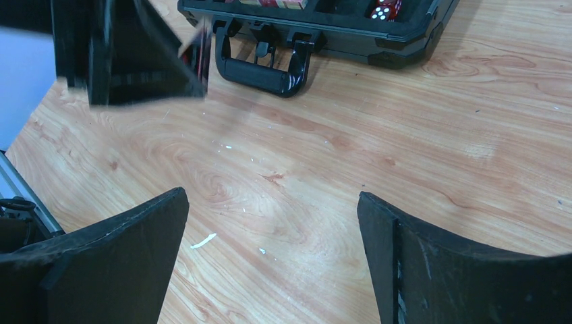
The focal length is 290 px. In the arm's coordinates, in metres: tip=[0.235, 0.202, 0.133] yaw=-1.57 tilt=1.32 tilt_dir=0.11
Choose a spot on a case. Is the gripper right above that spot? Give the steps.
Case: pixel (330, 28)
Where the gripper would land: (334, 232)
Offset right in the picture: about 0.026 m
Offset up in the picture: about 0.171 m
Picture right, in the arm's axes = (cos(yaw), sin(yaw)) = (cos(-1.57), sin(-1.57)) = (0.001, -1.000)
Picture up, in the arm's axes = (-sin(yaw), cos(yaw)) = (1.000, 0.001)
Move = offset right * picture right + offset up * picture up = 0.026 * (0.001, -1.000) + 0.171 * (1.000, 0.001) = (0.171, -0.026) m
New position = tip + move = (0.235, 0.202) + (0.171, -0.026) = (0.406, 0.176) m
Length of the move = sqrt(0.171^2 + (-0.026)^2) = 0.173 m
Lined up (within 0.02 m)? 0.173 >= 0.02, so no
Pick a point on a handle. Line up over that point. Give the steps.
Handle: pixel (282, 84)
Where the gripper would land: (334, 232)
Offset right in the picture: about -0.036 m
Offset up in the picture: about 0.152 m
Picture right, in the arm's axes = (cos(yaw), sin(yaw)) = (cos(-1.57), sin(-1.57)) = (0.001, -1.000)
Picture up, in the arm's axes = (-sin(yaw), cos(yaw)) = (1.000, 0.001)
Move = offset right * picture right + offset up * picture up = -0.036 * (0.001, -1.000) + 0.152 * (1.000, 0.001) = (0.152, 0.036) m
New position = tip + move = (0.235, 0.202) + (0.152, 0.036) = (0.387, 0.238) m
Length of the move = sqrt(0.152^2 + 0.036^2) = 0.156 m
Lined up to begin with (within 0.02 m)? 0.156 >= 0.02, so no
